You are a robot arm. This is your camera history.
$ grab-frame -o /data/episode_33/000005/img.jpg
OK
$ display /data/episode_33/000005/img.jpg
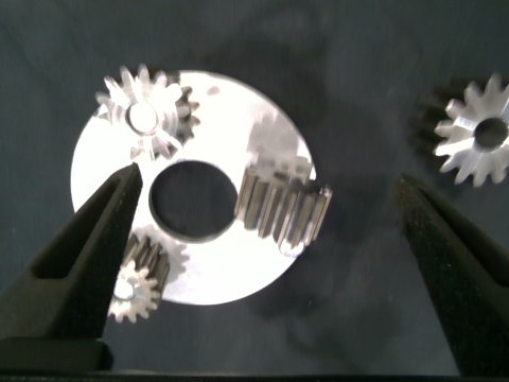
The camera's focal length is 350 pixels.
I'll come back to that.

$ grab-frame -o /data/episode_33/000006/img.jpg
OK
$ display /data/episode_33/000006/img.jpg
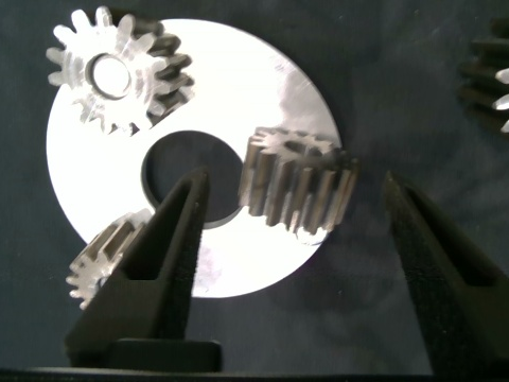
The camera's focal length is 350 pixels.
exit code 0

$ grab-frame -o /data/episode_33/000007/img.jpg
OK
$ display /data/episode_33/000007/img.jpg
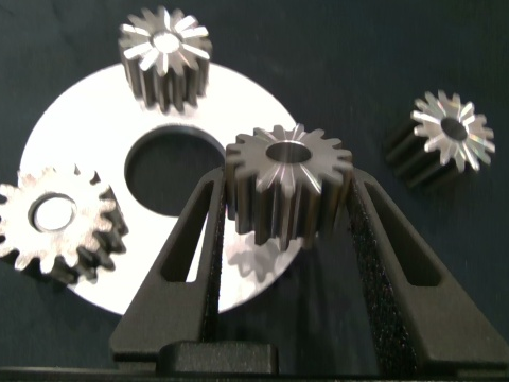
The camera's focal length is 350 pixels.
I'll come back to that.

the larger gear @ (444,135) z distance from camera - 17.8 centimetres
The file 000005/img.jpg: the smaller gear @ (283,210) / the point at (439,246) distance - 7.0 centimetres
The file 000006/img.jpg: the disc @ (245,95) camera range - 14.0 centimetres
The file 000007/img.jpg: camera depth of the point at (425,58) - 24.6 centimetres
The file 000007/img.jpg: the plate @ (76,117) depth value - 16.4 centimetres
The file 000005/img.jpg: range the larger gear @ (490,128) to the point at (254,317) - 17.1 centimetres
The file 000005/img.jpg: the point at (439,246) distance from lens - 9.7 centimetres
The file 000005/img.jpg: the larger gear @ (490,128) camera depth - 16.2 centimetres
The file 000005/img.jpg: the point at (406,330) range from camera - 23.6 centimetres
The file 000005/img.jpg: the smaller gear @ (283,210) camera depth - 15.5 centimetres
